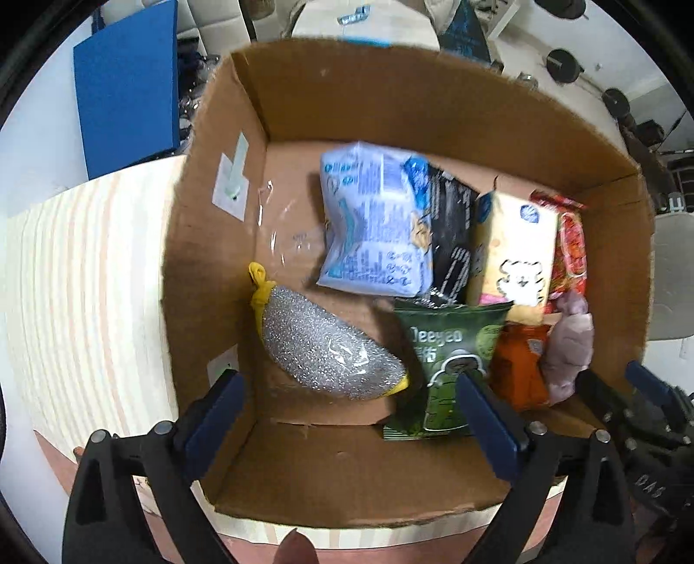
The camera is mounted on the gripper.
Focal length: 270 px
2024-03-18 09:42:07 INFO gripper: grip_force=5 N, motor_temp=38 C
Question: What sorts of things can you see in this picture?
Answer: Cardboard box, snack packets, small carton, glittery silver item, gripper fingers

Question: What depth would a depth sensor at the camera report for the green Deeyeo packet at (x=451, y=360)? Answer in m.
Answer: Somewhere near 0.153 m.

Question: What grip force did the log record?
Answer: The log recorded a grip force of 5 N.

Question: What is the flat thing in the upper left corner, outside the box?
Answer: A blue rectangular panel

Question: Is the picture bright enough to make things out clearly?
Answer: Yes, it's well lit

